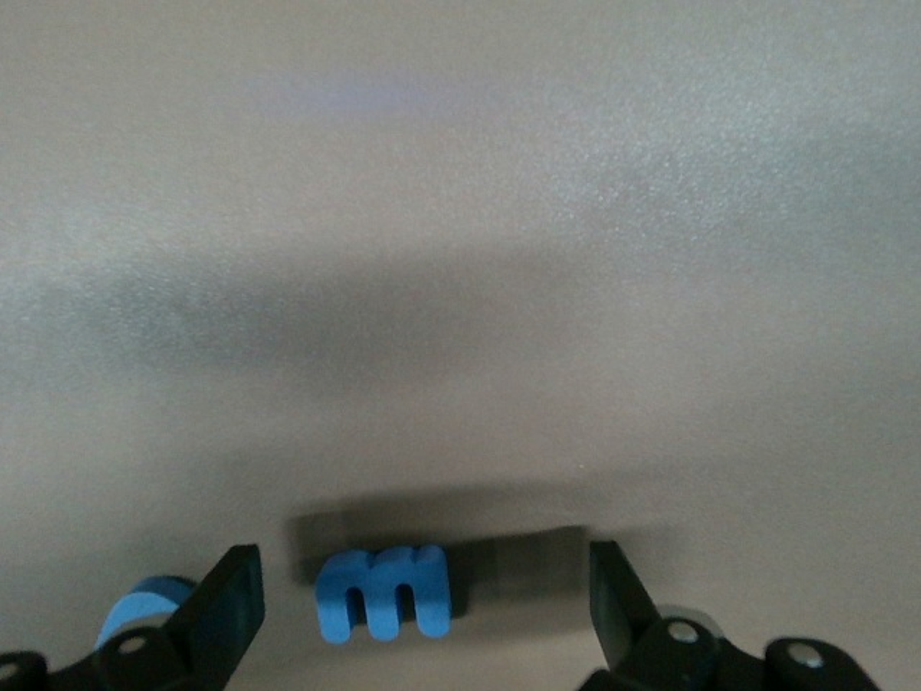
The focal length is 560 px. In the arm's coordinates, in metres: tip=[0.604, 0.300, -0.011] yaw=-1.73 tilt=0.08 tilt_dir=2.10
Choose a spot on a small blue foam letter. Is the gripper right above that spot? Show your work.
Small blue foam letter: at (383, 590)
Going straight down, the gripper lands at: (426, 550)
Gap right in the image ≈ -0.011 m
Gap up in the image ≈ -0.004 m
Image right, in the arm's axes = (cos(yaw), sin(yaw)) = (cos(-1.73), sin(-1.73)) = (-0.159, -0.987)
Image up, in the arm's axes = (-sin(yaw), cos(yaw)) = (0.987, -0.159)
Move = gap right * image right + gap up * image up = -0.011 * (-0.159, -0.987) + (-0.004) * (0.987, -0.159) = (-0.002, 0.011) m
New position = tip + move = (0.604, 0.300) + (-0.002, 0.011) = (0.602, 0.311) m
Distance to move = sqrt((-0.002)^2 + 0.011^2) = 0.011 m
Lined up (within 0.02 m)? 0.011 < 0.02, so yes
